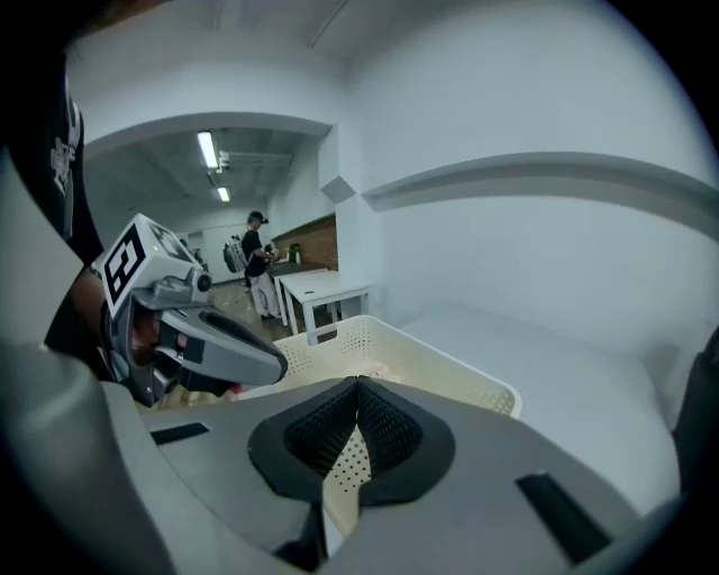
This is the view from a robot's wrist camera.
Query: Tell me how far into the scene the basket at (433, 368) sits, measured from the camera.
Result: Approximately 27.3 centimeters.
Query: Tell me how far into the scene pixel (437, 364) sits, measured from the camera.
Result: Approximately 26.5 centimeters.
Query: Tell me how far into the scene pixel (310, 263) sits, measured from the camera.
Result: Approximately 269.9 centimeters.
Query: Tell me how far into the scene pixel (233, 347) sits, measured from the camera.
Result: Approximately 10.0 centimeters.
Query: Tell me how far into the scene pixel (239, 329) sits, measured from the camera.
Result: Approximately 14.8 centimeters.
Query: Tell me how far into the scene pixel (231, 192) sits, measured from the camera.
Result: Approximately 381.9 centimeters.
